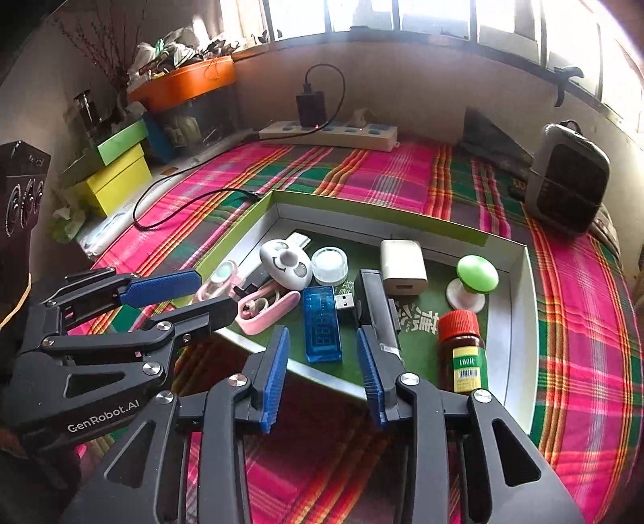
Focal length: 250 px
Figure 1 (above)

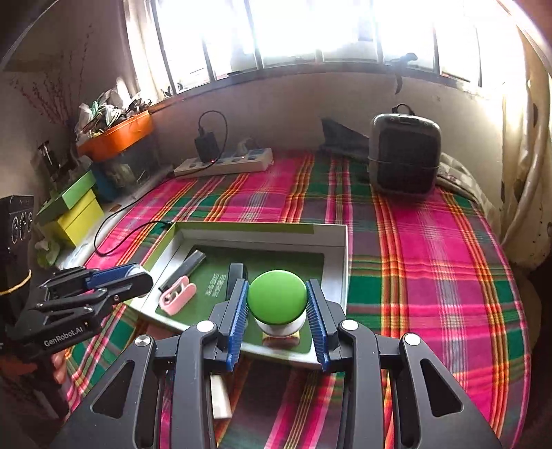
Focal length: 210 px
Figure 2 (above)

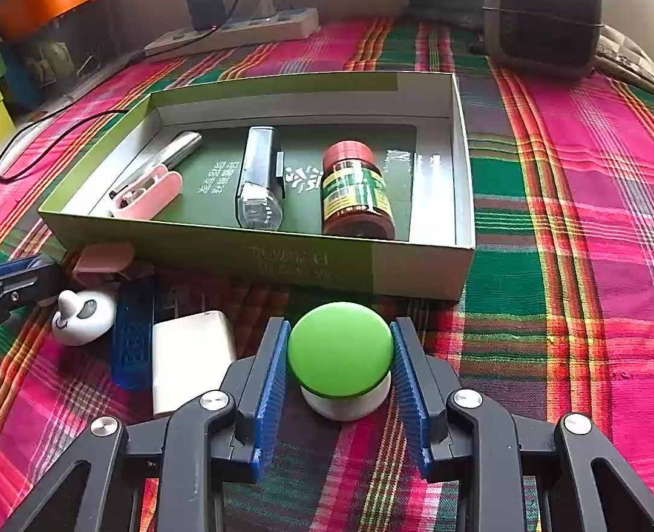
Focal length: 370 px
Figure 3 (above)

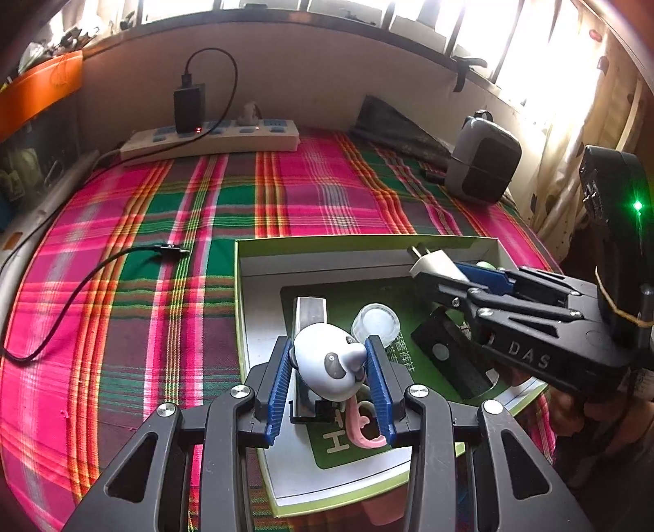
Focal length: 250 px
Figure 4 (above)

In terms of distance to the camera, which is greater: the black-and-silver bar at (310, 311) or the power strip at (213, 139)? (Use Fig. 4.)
power strip
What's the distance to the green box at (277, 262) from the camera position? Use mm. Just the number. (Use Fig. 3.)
155
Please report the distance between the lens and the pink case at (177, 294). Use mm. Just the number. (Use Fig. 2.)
222
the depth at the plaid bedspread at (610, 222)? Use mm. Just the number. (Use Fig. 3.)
164
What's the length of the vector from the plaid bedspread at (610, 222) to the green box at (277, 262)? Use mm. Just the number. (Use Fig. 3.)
181
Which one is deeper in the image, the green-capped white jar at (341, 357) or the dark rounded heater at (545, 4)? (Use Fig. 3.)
dark rounded heater
